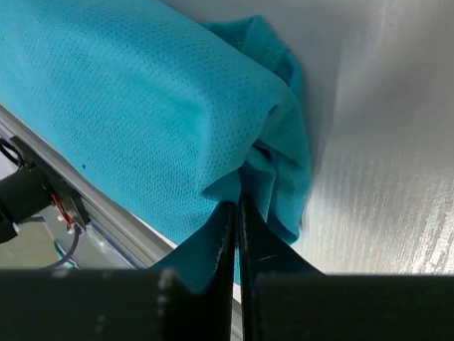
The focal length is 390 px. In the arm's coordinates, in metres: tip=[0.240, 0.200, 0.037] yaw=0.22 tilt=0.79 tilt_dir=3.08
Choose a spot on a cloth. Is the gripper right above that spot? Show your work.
Cloth: pixel (118, 81)
Going straight down, the gripper lands at: (282, 166)
Error right in the picture ~ -0.043 m
Error up in the picture ~ 0.041 m
Picture right, in the arm's axes = (cos(yaw), sin(yaw)) = (cos(0.22), sin(0.22)) = (0.976, 0.218)
Picture up, in the arm's axes = (-sin(yaw), cos(yaw)) = (-0.218, 0.976)
Move = error right * picture right + error up * picture up = -0.043 * (0.976, 0.218) + 0.041 * (-0.218, 0.976) = (-0.051, 0.031) m
Target = tip + move = (0.240, 0.200) + (-0.051, 0.031) = (0.189, 0.231) m
Distance to move = sqrt((-0.051)**2 + 0.031**2) = 0.060 m
Lined up (within 0.02 m)? 0.060 >= 0.02, so no
